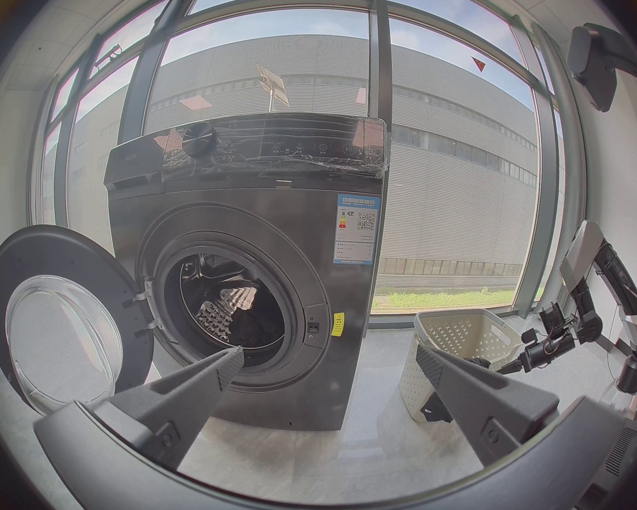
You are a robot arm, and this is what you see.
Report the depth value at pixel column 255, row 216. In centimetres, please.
28.3 centimetres.

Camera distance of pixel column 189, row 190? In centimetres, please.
26.7 centimetres.

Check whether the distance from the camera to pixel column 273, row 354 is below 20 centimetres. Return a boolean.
False

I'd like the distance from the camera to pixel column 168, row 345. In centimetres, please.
38.0 centimetres.

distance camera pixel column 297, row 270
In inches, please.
12.2 inches.

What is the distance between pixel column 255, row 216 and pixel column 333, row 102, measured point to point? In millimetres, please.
865 millimetres.

